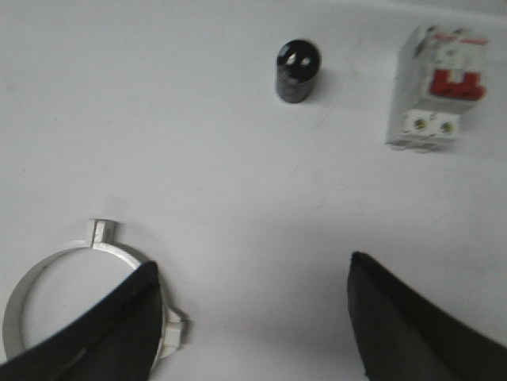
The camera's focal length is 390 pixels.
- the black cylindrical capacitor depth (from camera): 0.263 m
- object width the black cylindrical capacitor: 0.029 m
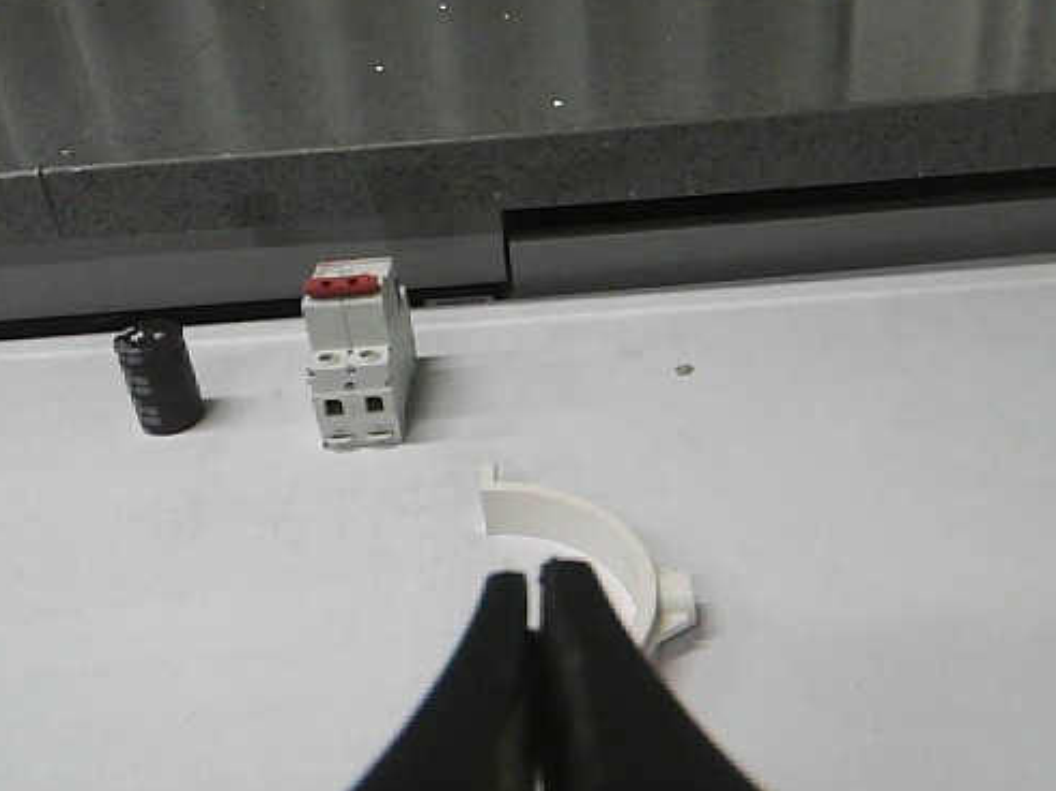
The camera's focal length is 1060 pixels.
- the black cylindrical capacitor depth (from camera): 0.479 m
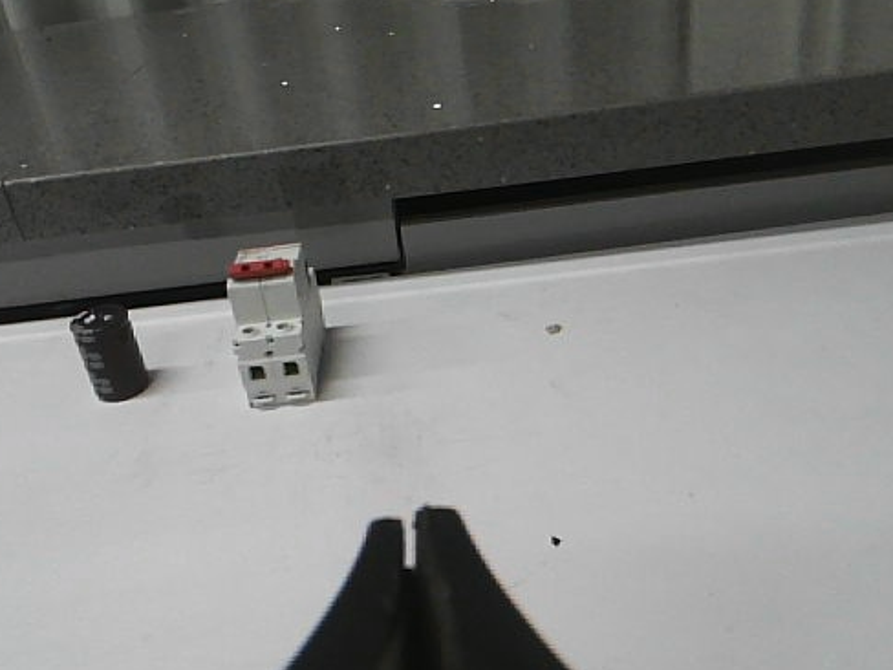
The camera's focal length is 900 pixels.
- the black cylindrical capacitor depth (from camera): 0.477 m
